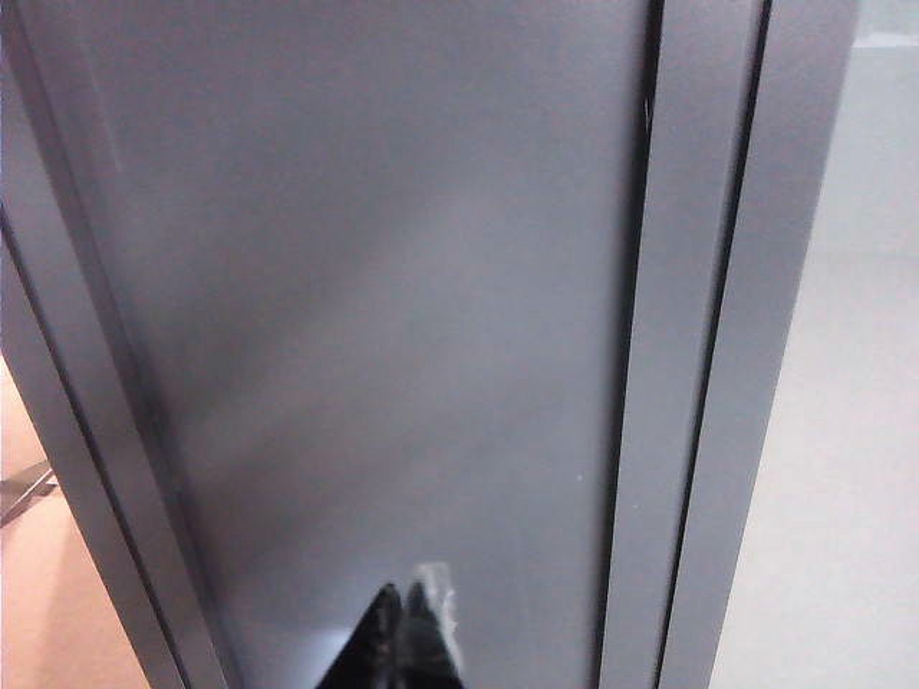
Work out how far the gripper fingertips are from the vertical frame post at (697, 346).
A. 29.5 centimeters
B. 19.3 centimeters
B
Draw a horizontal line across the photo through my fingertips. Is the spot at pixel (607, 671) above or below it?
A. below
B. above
A
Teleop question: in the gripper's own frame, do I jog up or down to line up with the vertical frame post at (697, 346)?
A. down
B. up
A
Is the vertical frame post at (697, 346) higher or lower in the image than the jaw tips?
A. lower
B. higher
B
